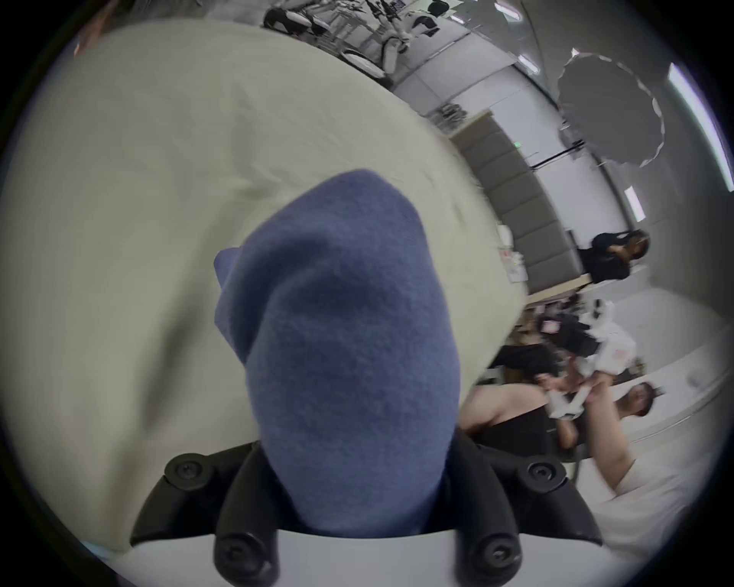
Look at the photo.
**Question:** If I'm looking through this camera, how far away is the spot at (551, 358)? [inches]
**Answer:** 37.8 inches

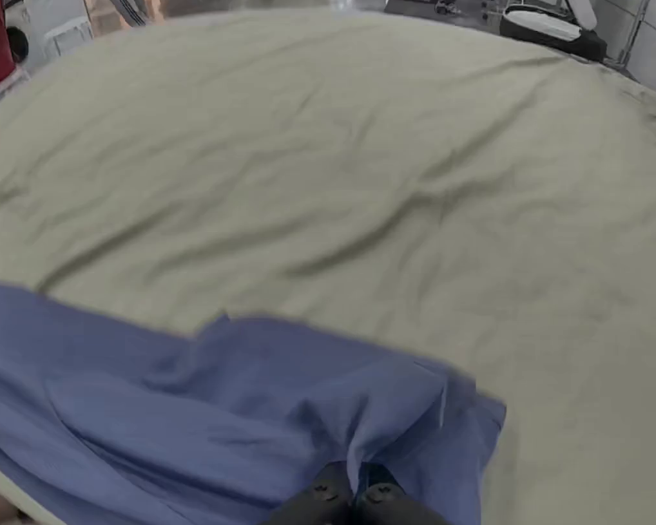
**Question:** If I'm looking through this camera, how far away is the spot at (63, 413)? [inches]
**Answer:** 6.7 inches

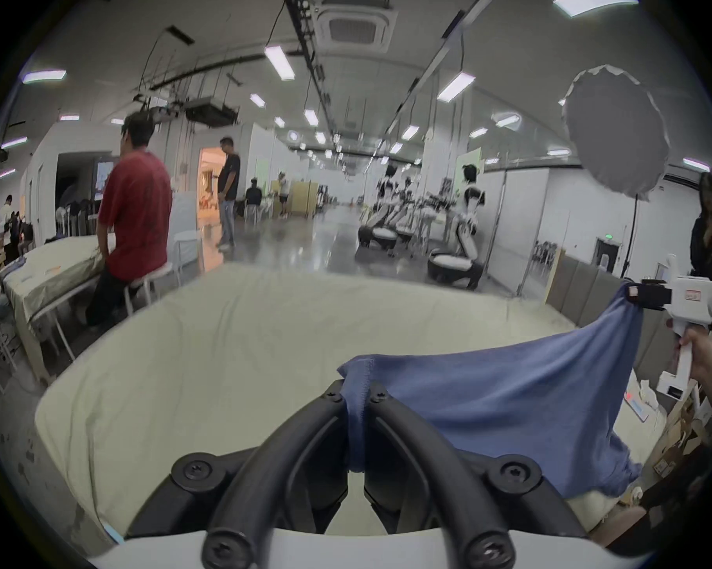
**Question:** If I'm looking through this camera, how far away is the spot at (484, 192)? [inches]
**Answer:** 91.3 inches

